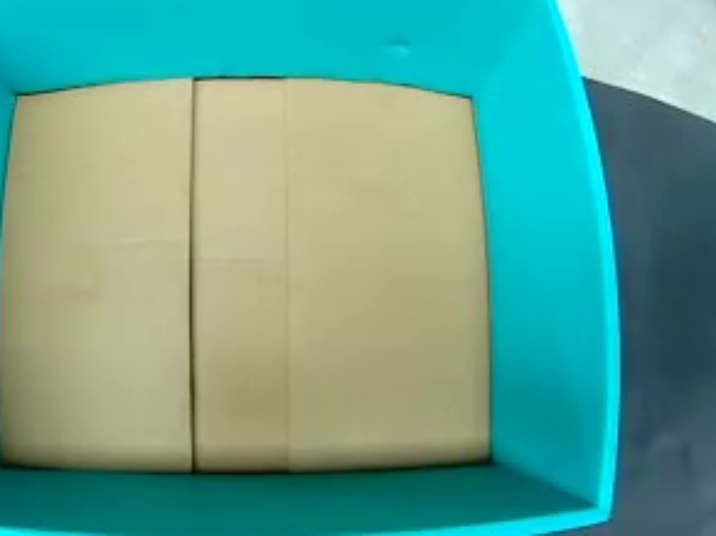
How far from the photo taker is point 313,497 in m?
0.259

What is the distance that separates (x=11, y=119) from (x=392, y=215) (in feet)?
0.971

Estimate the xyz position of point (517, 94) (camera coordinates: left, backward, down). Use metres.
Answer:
(-0.108, -0.322, -0.116)

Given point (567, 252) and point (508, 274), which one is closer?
point (567, 252)

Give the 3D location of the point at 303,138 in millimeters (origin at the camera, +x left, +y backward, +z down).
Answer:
(36, -363, -93)

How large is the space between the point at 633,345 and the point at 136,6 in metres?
0.440

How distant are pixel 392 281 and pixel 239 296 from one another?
4.07 inches

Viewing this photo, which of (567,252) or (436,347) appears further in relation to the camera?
(436,347)

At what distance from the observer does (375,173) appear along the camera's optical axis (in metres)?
0.369

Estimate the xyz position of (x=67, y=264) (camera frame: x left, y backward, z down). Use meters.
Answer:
(0.194, -0.313, -0.008)

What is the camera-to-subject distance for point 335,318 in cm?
34.4

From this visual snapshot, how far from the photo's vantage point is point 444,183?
379 millimetres

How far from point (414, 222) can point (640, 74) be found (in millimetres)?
328

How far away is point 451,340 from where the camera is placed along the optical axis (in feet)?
1.172

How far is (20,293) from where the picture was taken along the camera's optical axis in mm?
304

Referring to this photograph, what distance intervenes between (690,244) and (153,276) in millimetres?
470

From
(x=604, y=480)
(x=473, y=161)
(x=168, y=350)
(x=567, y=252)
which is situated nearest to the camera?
(x=604, y=480)

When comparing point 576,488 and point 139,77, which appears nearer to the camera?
point 576,488

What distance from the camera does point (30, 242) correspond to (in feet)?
1.020

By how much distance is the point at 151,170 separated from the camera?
33.5 centimetres

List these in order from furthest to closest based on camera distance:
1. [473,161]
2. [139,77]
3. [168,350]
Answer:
[473,161] → [139,77] → [168,350]

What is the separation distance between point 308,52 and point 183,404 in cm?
25.2

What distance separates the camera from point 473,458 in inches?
13.55
